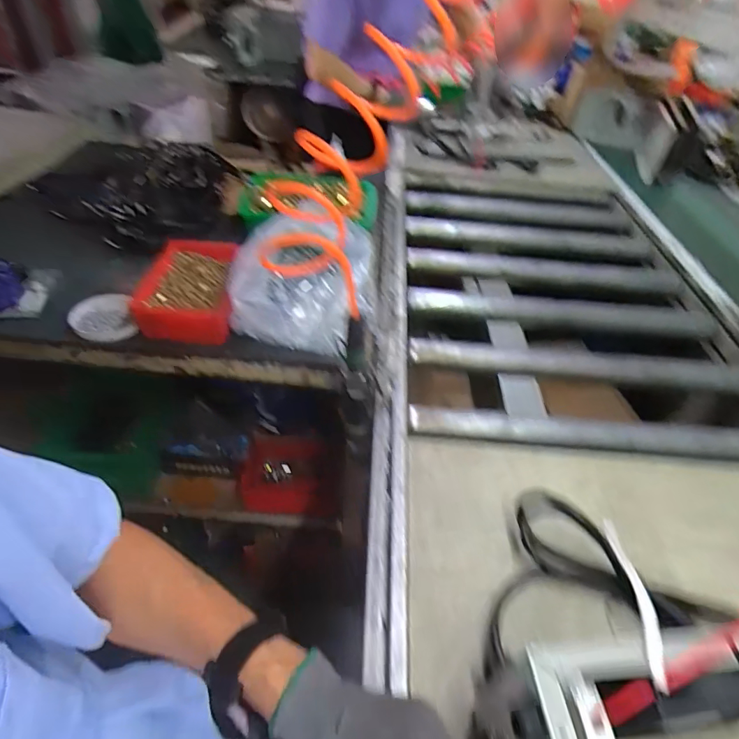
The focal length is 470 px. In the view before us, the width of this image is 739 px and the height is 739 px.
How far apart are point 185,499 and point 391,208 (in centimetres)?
80.0

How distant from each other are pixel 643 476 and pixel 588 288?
53.2 cm

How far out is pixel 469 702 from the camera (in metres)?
0.402

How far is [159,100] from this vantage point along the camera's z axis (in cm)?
197.8

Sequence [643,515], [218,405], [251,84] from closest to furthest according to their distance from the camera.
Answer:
[643,515], [218,405], [251,84]

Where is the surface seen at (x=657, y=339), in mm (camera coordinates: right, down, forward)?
(558, -59, 905)

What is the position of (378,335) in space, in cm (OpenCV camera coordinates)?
(1.4, -5.3, 72.8)

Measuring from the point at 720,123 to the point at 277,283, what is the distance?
6.101 feet

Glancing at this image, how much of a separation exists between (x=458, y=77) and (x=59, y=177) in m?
1.117

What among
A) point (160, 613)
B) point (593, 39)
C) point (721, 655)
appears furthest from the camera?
point (593, 39)

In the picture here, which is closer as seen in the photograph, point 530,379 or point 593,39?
point 530,379

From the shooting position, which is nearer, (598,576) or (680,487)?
(598,576)

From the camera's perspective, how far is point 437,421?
25.98 inches

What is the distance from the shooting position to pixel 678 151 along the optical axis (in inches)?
51.79

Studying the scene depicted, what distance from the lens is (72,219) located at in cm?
90.1

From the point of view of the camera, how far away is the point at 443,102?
1550 mm

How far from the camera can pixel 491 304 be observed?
904 mm

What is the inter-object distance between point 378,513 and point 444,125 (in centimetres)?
132.1

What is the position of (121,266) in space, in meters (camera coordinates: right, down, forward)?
(-0.434, -0.181, 0.820)

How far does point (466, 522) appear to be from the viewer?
52.3cm

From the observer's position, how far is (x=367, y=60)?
4.400 ft

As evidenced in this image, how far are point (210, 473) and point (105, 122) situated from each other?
174.5 centimetres

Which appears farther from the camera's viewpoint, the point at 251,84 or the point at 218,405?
the point at 251,84
